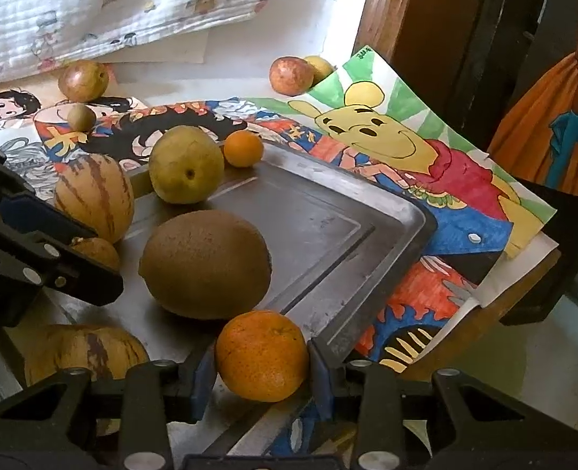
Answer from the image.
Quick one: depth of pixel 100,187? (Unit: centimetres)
20.1 centimeters.
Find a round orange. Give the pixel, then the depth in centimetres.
260,355, 12.7 centimeters
